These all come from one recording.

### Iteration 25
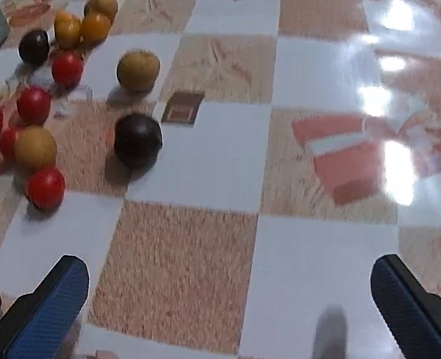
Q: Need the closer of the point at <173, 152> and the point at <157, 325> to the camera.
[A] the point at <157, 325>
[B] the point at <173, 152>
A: A
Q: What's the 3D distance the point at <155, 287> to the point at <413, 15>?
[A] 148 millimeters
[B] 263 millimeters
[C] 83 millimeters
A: B
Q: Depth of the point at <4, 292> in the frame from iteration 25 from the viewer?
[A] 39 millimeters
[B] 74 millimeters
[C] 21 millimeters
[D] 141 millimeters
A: D
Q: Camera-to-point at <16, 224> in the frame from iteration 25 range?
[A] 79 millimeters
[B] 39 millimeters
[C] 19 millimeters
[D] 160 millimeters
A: D

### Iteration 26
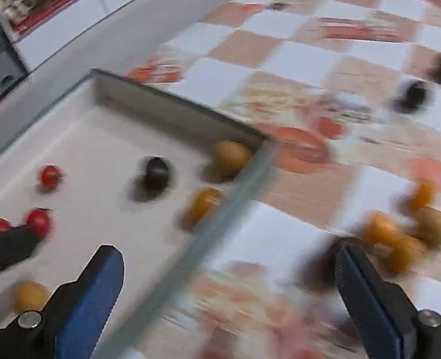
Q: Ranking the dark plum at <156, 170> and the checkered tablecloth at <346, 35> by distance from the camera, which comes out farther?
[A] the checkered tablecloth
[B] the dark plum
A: A
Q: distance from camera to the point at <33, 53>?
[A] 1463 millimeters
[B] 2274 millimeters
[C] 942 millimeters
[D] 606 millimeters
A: A
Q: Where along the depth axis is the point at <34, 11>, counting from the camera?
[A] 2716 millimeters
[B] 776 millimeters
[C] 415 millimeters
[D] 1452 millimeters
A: D
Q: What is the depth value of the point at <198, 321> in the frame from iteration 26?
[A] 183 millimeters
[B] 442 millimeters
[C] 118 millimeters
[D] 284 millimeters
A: A
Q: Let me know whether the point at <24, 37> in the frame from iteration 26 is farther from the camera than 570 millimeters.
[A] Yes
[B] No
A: A
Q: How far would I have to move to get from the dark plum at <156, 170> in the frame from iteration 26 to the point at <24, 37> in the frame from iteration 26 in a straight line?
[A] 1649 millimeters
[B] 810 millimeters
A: A
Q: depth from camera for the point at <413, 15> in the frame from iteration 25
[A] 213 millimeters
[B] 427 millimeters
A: A
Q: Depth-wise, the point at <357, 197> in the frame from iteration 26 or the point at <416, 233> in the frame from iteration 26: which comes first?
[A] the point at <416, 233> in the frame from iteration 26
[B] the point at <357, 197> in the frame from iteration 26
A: A
